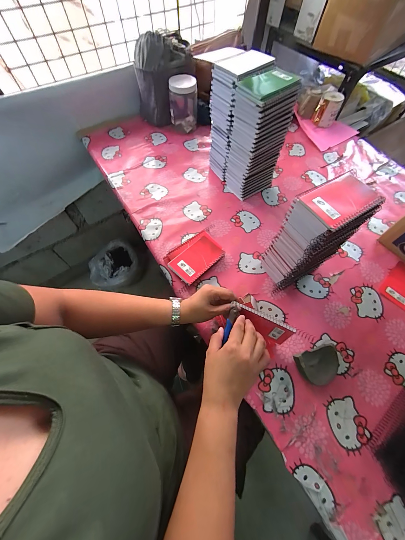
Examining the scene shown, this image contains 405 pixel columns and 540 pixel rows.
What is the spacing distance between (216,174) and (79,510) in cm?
79.5

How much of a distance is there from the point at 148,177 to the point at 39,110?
1.415ft

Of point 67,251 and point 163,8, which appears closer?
point 163,8

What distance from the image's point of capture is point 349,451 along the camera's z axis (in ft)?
1.320

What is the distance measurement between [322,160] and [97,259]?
1.196 metres

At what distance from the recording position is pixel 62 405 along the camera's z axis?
0.201 meters

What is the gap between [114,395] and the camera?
248 mm

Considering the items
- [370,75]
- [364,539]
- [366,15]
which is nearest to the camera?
[364,539]

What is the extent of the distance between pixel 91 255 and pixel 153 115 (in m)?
0.802

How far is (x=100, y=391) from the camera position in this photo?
23.7 centimetres

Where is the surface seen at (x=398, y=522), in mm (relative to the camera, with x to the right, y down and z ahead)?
(320, 412, 358)

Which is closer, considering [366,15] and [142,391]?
[142,391]

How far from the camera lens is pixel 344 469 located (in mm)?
388

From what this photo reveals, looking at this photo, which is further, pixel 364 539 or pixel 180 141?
pixel 180 141

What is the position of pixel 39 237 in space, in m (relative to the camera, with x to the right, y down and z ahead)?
(-0.787, -0.156, 1.061)

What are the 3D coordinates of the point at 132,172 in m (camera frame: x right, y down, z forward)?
(-0.244, -0.339, 0.766)

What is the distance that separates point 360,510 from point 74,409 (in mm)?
495

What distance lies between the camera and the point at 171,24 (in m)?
0.814

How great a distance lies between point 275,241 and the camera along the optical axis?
49.9 cm

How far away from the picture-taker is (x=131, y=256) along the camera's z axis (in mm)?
1198

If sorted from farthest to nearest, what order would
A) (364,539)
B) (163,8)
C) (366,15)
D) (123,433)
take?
(163,8), (366,15), (364,539), (123,433)

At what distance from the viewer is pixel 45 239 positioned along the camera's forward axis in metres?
1.079

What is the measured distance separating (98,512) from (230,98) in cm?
71.5
